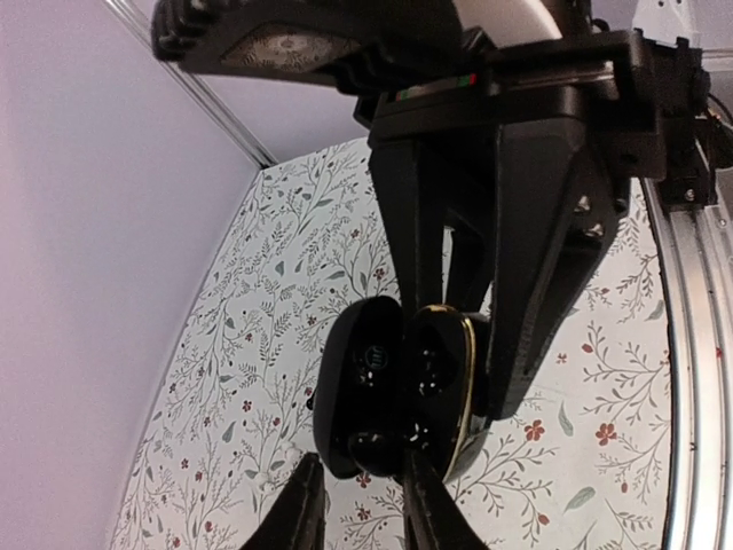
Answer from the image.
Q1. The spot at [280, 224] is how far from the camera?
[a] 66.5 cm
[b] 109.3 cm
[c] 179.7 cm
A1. a

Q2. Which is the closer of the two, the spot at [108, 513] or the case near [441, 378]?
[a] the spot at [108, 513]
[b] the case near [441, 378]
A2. b

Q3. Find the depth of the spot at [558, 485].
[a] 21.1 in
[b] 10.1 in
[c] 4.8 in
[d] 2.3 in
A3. b

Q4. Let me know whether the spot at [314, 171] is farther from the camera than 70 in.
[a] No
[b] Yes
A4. a

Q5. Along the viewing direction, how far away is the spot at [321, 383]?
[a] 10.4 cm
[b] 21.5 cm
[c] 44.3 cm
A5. a

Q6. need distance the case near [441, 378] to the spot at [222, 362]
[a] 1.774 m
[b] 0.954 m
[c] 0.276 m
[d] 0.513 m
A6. d

